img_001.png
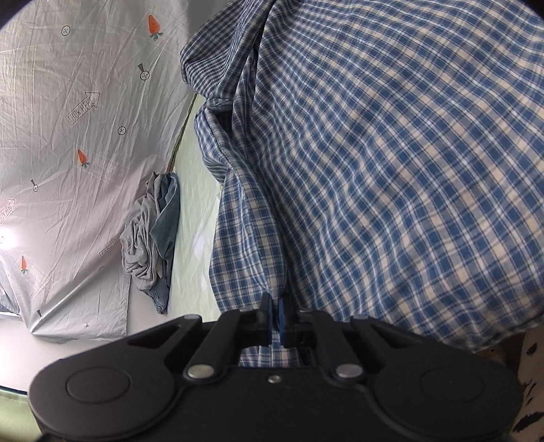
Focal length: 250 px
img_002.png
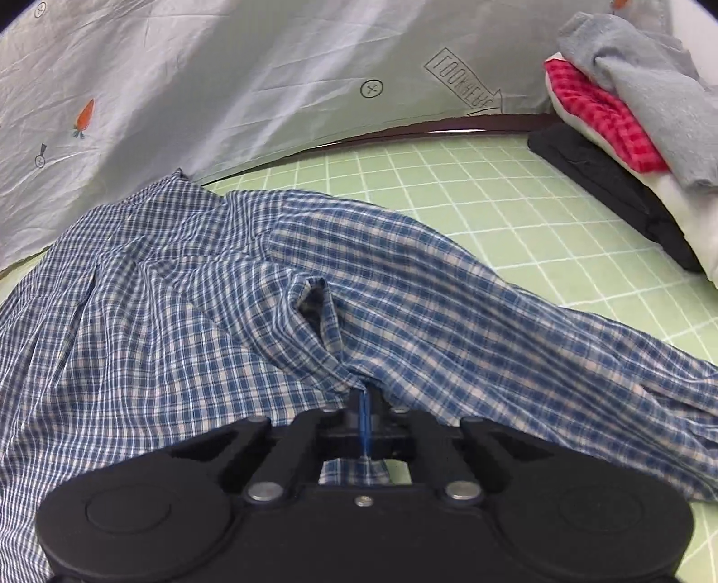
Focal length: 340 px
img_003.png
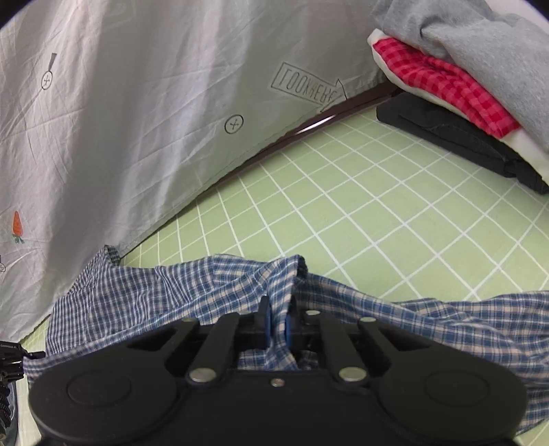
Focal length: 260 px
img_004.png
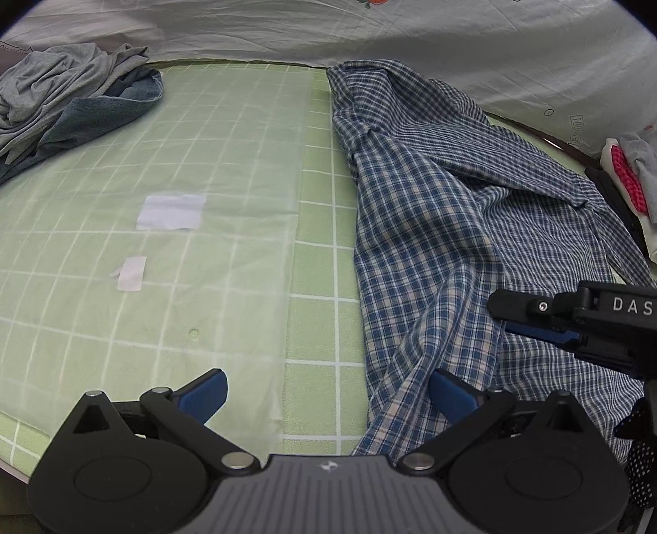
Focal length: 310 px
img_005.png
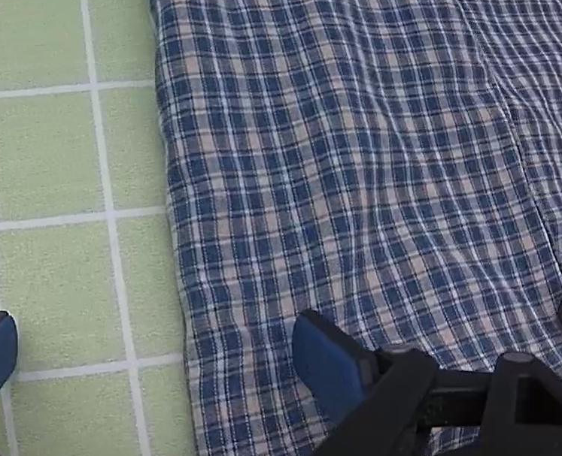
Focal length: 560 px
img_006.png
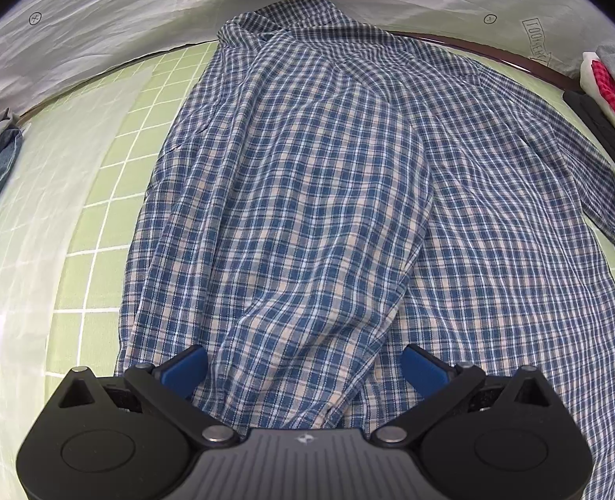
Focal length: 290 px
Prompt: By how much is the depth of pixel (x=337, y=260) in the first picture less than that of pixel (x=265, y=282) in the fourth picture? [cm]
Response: 6.6 cm.

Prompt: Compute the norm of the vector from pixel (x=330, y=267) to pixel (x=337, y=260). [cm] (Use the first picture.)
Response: About 0.7 cm.

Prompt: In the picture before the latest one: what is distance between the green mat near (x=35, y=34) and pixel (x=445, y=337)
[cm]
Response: About 17.6 cm.

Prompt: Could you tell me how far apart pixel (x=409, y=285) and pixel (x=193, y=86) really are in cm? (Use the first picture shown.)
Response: About 40.8 cm.

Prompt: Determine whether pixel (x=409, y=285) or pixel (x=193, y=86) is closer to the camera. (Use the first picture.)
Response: Pixel (x=409, y=285).

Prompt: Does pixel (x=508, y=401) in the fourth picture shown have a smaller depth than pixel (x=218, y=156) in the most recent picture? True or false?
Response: True.

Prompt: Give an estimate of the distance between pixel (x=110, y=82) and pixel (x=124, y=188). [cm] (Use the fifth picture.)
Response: About 3.9 cm.

